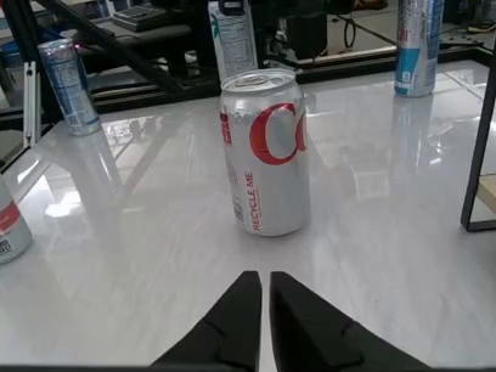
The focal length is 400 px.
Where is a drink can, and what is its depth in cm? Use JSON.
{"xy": [66, 71], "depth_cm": 57.8}
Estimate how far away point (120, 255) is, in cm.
34.8
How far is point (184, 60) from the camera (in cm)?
110.3
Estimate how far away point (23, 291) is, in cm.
32.7
